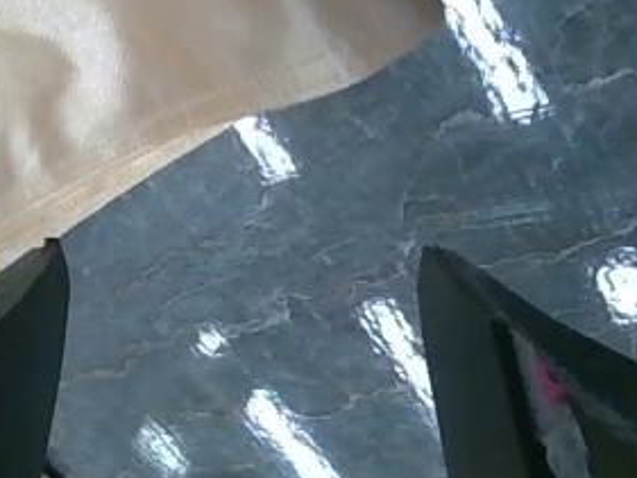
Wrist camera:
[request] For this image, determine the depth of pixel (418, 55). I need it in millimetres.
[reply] Approximately 185 millimetres.
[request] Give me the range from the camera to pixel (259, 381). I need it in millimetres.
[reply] Approximately 289 millimetres.
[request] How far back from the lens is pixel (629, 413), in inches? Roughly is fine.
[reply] Approximately 3 inches.
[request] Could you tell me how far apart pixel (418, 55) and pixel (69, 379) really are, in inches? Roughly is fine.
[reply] Approximately 8 inches.
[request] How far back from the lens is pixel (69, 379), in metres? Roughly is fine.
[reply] Approximately 0.33 metres.
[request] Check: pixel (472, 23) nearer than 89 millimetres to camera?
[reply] No.
